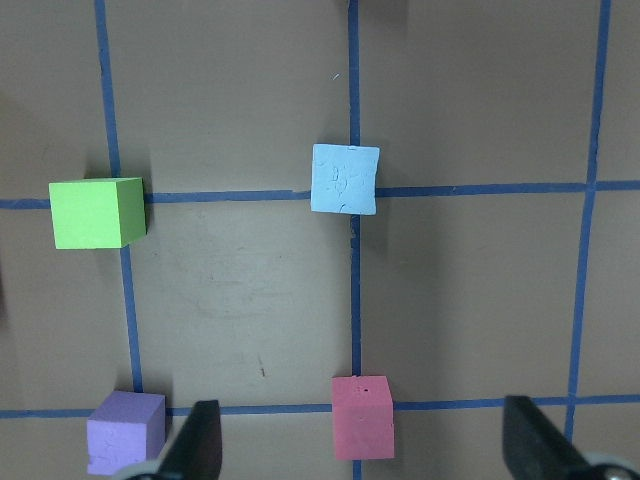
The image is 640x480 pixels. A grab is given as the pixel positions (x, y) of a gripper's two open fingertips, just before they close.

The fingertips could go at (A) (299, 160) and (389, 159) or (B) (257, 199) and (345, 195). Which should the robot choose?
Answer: A

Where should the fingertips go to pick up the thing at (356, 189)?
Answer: [[302, 176], [382, 180]]

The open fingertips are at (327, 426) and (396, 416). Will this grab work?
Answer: Yes

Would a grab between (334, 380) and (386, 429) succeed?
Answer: No

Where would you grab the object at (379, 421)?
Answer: [[323, 416], [399, 412]]

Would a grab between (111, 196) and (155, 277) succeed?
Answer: No

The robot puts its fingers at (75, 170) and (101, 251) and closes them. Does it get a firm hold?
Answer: Yes

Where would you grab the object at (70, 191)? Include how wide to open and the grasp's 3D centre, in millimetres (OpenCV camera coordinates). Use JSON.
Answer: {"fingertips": [[85, 168], [118, 253]], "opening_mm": 85, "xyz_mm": [-211, -29, 444]}

